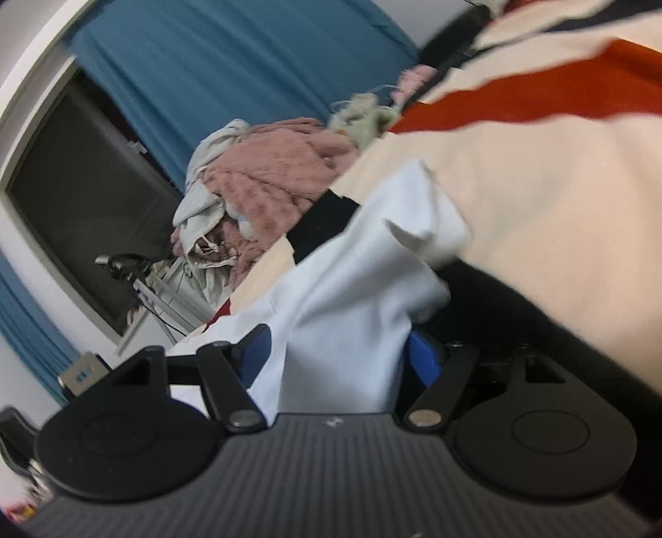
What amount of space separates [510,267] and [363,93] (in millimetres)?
1557

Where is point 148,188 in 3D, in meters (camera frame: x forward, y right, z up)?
(1.436, -1.042, 0.376)

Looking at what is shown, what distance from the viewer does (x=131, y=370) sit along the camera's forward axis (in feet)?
0.222

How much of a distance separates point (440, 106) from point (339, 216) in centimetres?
19.2

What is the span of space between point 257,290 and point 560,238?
0.320m

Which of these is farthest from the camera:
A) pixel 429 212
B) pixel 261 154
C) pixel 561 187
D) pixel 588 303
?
pixel 261 154

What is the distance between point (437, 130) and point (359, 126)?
2.470 feet

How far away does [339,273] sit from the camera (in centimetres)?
13.4

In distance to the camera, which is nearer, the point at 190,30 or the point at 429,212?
the point at 429,212

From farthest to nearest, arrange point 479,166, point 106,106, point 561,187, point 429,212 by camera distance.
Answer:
point 106,106 → point 479,166 → point 429,212 → point 561,187

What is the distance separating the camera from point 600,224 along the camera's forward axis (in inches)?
3.42

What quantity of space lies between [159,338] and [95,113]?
4.585ft

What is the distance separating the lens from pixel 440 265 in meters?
0.156

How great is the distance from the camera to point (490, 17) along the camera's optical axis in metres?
0.842

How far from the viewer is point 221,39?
121.7 cm

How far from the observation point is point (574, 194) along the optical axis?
10.6 cm

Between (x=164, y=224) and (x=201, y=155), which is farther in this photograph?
(x=164, y=224)

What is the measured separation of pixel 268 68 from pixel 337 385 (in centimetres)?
156.7

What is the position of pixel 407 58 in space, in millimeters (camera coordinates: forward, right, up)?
(1440, 395, 1110)

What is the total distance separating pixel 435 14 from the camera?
109.1 centimetres

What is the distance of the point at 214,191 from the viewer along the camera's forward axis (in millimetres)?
911

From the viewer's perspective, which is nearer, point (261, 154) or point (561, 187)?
point (561, 187)

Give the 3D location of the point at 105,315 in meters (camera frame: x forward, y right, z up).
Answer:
(1.455, -1.414, -0.365)
